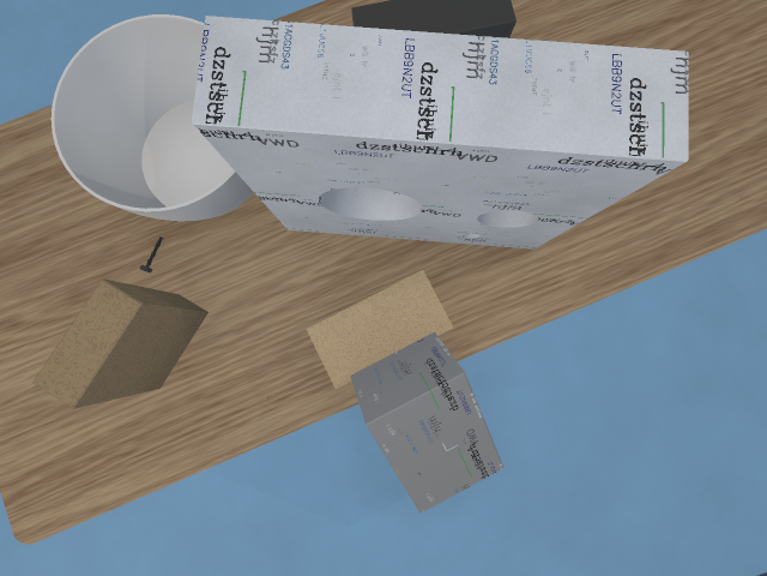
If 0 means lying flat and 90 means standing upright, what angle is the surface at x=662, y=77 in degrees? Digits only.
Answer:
0
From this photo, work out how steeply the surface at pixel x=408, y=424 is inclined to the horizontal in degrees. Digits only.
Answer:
33
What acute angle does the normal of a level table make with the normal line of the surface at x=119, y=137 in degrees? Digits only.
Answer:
73
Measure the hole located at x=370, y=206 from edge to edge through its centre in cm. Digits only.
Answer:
5.3
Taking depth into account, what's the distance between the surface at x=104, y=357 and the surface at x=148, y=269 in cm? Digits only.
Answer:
9.3
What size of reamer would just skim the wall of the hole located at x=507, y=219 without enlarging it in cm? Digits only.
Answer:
3.1
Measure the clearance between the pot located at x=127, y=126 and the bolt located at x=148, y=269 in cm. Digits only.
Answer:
1.6
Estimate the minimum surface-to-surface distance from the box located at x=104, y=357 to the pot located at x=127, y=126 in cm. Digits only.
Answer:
3.8
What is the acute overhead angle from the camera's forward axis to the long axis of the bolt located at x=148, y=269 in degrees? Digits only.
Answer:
22
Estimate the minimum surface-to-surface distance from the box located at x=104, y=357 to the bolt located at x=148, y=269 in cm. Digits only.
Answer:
2.3
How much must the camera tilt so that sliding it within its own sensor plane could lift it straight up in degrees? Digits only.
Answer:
84
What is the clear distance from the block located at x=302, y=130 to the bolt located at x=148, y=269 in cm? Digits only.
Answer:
8.1
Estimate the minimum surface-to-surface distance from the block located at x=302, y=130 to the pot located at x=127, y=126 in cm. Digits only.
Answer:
0.5
